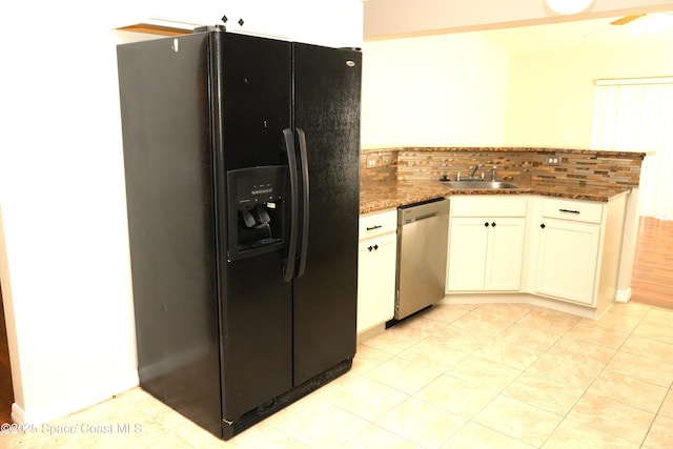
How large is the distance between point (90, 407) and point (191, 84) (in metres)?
1.67

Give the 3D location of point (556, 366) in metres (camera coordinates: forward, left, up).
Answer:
(3.06, -1.31, -0.84)

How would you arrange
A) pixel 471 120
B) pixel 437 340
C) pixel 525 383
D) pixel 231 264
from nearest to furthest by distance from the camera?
pixel 231 264, pixel 525 383, pixel 437 340, pixel 471 120

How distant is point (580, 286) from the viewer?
3768 mm

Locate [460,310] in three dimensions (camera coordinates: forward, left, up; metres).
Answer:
(3.93, -0.94, -0.66)

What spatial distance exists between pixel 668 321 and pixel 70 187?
4.00 meters

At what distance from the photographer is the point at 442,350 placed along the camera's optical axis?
10.6ft

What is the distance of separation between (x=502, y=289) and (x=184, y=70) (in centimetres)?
294

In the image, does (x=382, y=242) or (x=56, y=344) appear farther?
(x=382, y=242)

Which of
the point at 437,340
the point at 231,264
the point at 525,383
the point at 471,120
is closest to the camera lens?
the point at 231,264

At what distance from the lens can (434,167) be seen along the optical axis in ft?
14.3

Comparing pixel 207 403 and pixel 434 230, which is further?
pixel 434 230

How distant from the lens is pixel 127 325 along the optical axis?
2670mm

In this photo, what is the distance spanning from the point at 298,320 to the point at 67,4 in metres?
1.76

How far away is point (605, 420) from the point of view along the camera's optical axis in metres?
2.52

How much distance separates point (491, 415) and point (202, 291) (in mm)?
1523

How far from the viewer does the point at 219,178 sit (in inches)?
82.0

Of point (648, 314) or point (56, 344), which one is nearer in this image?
point (56, 344)

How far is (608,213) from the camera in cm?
361

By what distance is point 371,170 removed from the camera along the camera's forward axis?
13.5 ft

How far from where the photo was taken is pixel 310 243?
8.28 feet

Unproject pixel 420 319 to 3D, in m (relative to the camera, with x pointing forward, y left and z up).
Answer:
(3.76, -0.61, -0.69)

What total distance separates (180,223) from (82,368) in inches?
36.7
